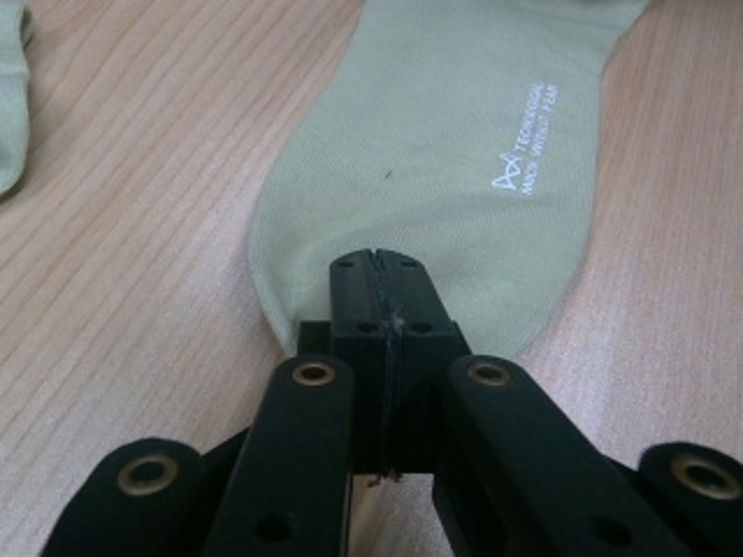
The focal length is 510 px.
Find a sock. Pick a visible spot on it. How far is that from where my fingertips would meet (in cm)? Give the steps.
Where the fingertips would meet: pixel (368, 312), depth ≈ 11.4 cm
Sock: pixel (435, 163), depth ≈ 13.3 cm
Ahead = object depth − fingertip depth = 13.3 − 11.4 = 1.9 cm
Right of the fingertips ≈ 1.9 cm
Down from the fingertips ≈ -3.8 cm
Total distance = √(ahead² + right² + down²) = √(1.9² + 1.9² + (-3.8)²) = 4.7 cm
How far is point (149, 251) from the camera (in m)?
0.12
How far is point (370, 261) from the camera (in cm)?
9.9
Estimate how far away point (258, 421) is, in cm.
6.2
